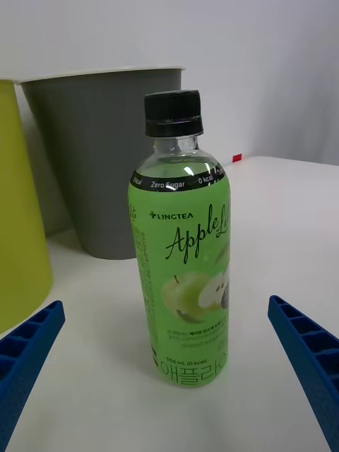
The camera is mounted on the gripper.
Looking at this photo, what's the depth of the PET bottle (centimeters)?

15.6 cm

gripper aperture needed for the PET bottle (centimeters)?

6.0 cm

